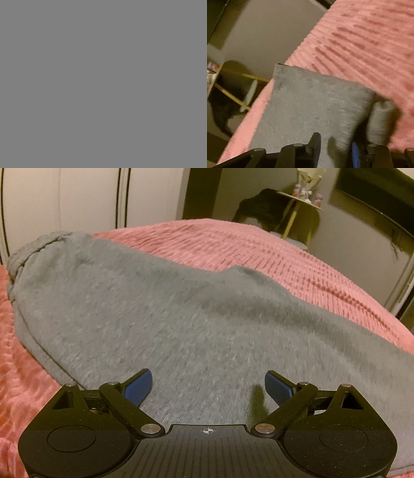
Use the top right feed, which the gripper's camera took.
In camera coordinates, pixel [371, 73] has a depth of 193 mm.
In camera coordinates, pixel [364, 75] has a depth of 200 mm.
In camera coordinates, pixel [357, 40] has a depth of 247 mm.
In camera coordinates, pixel [212, 147] has a depth of 2453 mm.
In camera coordinates, pixel [343, 21] has a depth of 316 mm.
In camera coordinates, pixel [222, 24] has a depth of 1690 mm.
The distance from the camera to pixel [230, 71] is 1909 mm.
Between pixel [364, 75] and pixel [371, 73], the distance is 9 mm.
